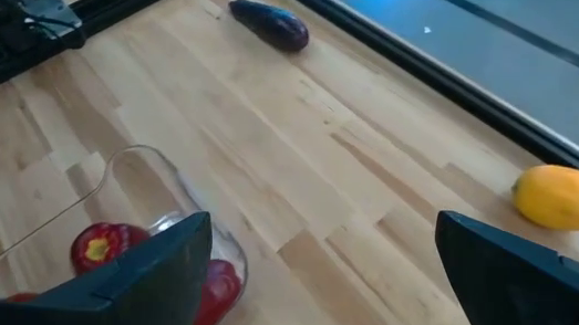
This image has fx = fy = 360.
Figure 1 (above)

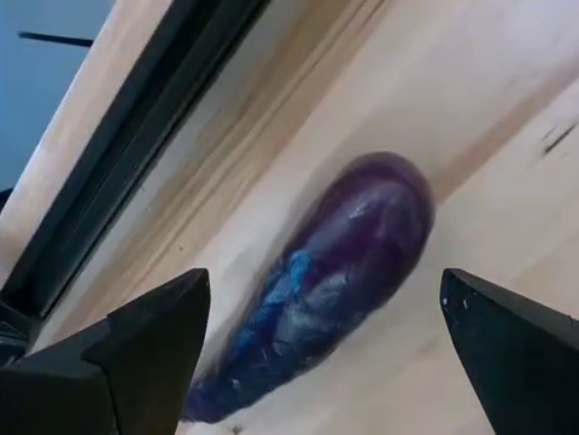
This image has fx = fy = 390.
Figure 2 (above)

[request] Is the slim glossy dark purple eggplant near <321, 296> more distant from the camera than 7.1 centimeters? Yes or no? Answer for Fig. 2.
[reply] Yes.
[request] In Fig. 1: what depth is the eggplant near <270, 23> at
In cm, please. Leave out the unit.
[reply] 49.9
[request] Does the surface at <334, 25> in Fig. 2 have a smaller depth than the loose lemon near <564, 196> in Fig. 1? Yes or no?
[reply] Yes.
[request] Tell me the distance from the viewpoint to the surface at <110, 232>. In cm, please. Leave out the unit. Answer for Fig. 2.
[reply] 17.7
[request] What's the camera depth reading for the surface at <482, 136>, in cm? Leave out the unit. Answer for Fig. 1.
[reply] 40.0
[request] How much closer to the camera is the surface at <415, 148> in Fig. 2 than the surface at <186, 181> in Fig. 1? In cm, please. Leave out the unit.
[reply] 26.8
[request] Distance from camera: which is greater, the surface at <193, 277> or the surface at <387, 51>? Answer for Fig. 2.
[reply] surface at <387, 51>
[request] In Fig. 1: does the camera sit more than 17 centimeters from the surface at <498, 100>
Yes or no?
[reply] Yes.
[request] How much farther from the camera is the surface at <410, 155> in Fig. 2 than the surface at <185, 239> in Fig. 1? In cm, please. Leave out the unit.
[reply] 5.9
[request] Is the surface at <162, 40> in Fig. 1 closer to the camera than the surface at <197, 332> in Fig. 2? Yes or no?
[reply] No.
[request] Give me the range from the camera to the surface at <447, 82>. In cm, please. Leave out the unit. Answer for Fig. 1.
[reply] 43.1
